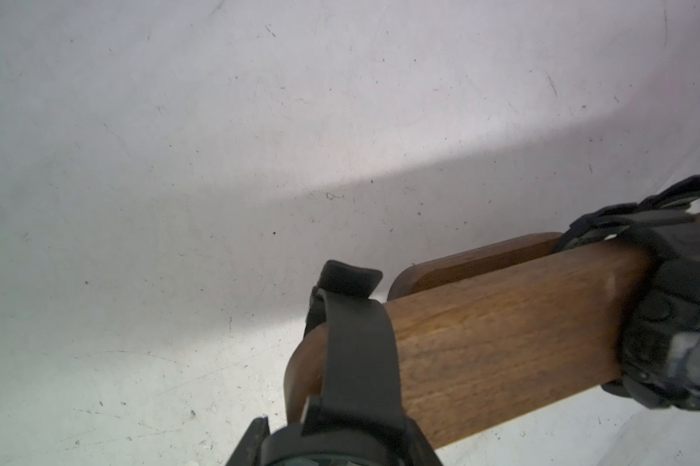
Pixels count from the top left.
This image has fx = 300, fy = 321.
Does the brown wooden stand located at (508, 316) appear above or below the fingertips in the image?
above
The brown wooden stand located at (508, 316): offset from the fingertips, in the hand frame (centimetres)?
7 to the right, 2 up, 3 forward
